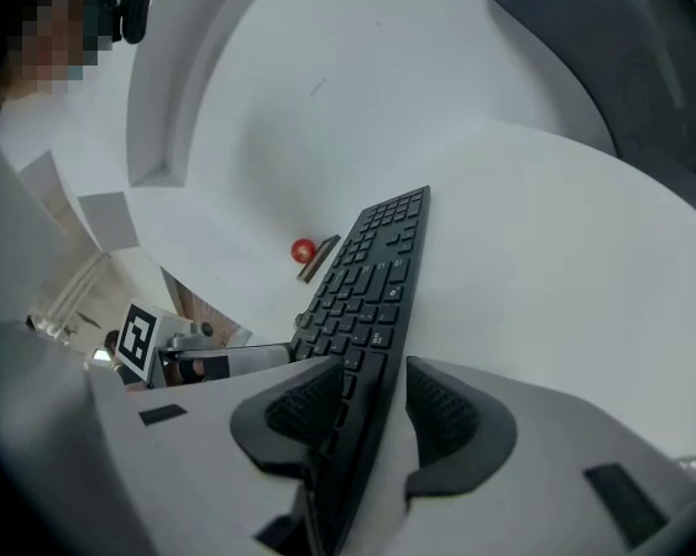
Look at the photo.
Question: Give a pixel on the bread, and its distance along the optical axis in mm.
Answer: bread not visible

